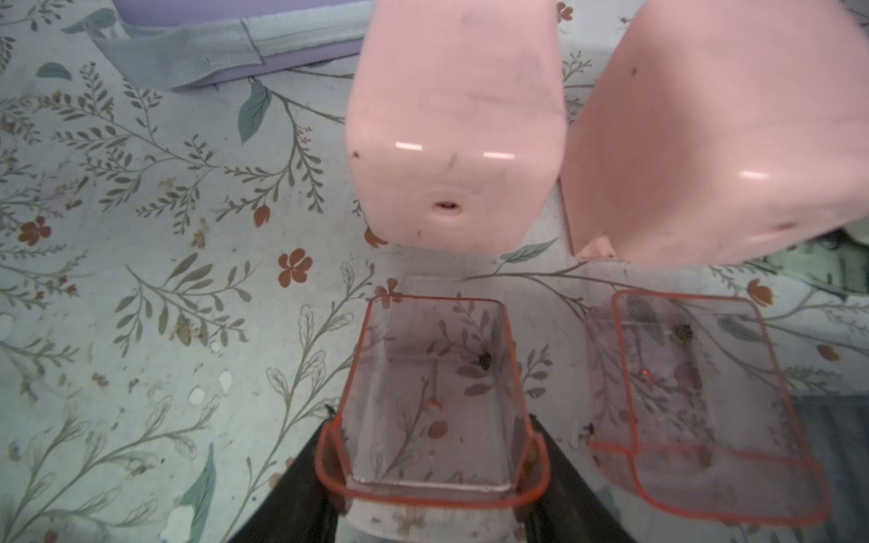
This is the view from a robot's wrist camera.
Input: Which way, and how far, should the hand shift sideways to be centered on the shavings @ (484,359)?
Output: right by 2.2 cm
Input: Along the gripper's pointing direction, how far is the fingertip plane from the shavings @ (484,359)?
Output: about 3.8 cm
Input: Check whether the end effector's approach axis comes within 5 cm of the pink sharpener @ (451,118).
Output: no
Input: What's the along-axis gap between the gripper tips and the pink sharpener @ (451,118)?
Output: about 1.3 cm
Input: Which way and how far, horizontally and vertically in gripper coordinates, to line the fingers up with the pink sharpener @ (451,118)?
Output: right by 0.4 cm, up by 8.5 cm
